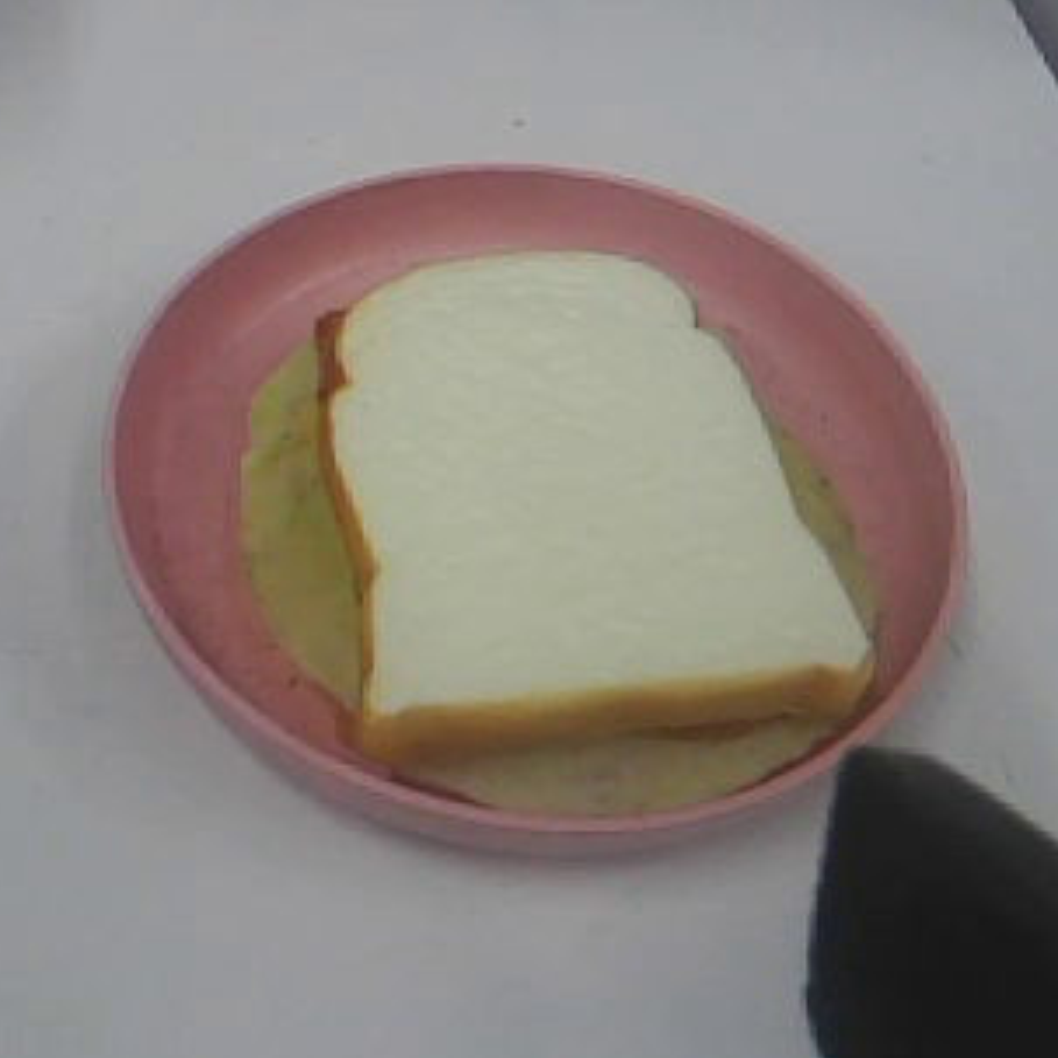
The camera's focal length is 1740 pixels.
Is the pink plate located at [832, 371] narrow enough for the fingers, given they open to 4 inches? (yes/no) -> No.
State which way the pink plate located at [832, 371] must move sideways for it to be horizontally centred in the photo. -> left
